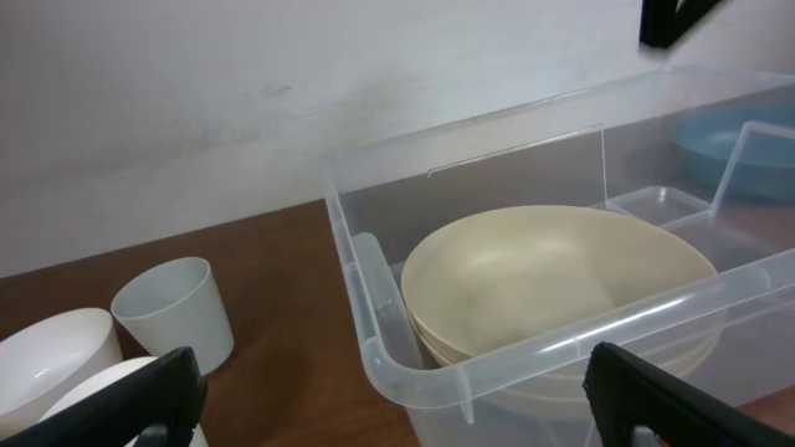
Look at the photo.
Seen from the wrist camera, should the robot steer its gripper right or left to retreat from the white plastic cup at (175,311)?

Right

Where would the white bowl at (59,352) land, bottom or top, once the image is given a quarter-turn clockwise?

Top

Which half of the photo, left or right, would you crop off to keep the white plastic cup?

Right

